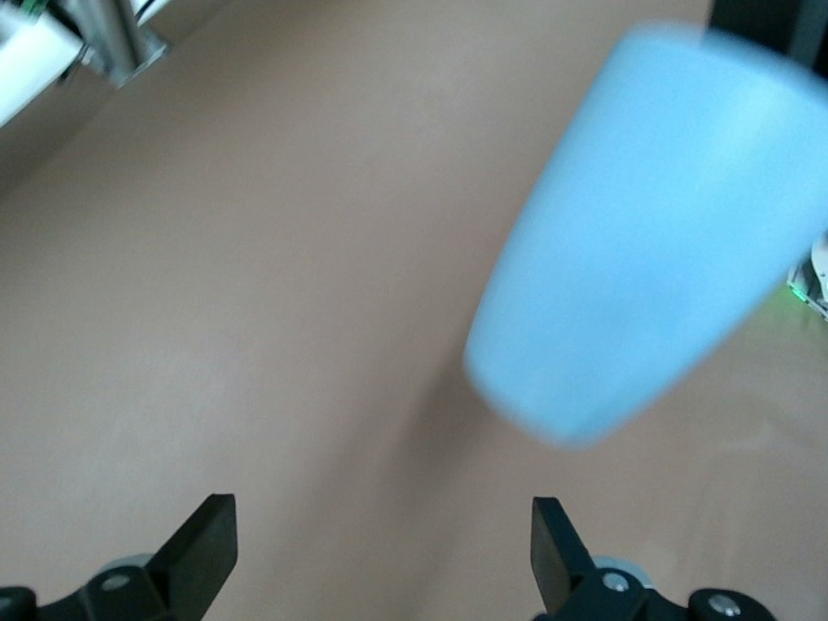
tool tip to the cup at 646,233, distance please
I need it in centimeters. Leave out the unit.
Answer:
13.3
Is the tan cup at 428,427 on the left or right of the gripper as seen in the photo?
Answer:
Not in the image.
